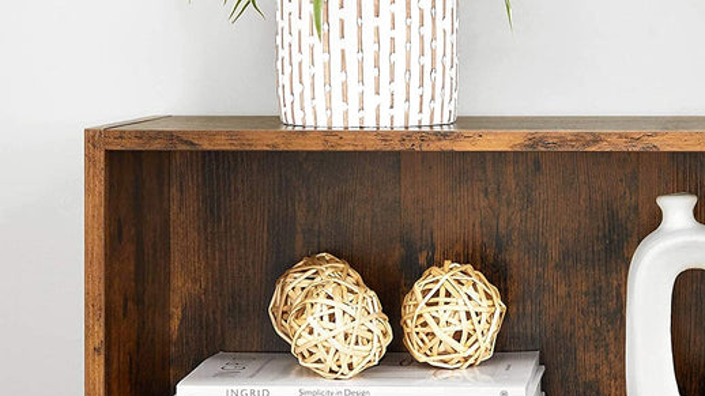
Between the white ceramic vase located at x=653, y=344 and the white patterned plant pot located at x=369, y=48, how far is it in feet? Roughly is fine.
1 ft

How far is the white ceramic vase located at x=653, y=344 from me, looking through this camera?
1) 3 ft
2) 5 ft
2) 5 ft

